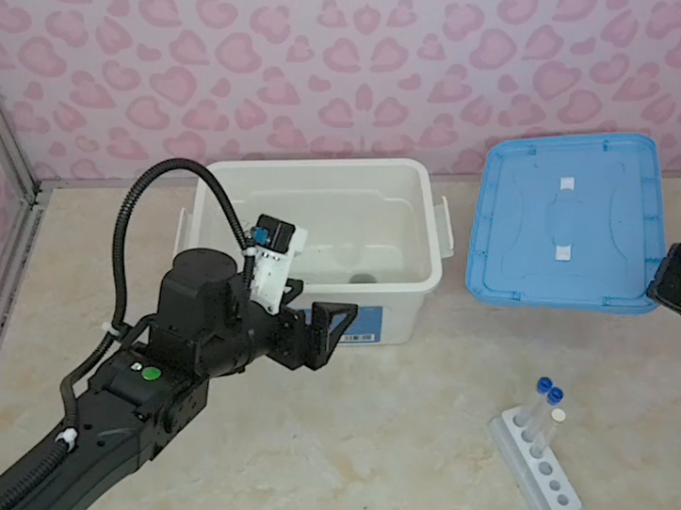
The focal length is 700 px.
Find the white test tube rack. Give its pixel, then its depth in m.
(559, 508), 0.827 m
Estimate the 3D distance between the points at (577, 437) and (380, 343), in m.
0.289
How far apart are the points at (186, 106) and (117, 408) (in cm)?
69.2
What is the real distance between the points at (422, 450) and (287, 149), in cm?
55.4
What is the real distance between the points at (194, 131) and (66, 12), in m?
0.268
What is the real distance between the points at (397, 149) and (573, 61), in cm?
31.3
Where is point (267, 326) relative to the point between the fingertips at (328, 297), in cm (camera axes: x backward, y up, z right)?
9.7, -2.1, -6.0
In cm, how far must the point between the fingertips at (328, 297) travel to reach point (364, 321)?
17.3
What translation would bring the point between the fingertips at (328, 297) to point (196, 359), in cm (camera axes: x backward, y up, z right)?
17.8, -3.9, -11.4
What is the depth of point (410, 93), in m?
1.128
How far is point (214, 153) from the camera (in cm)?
122.3
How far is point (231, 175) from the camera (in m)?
1.003
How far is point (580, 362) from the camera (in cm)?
101.1
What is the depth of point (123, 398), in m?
0.562
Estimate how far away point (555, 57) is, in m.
1.086
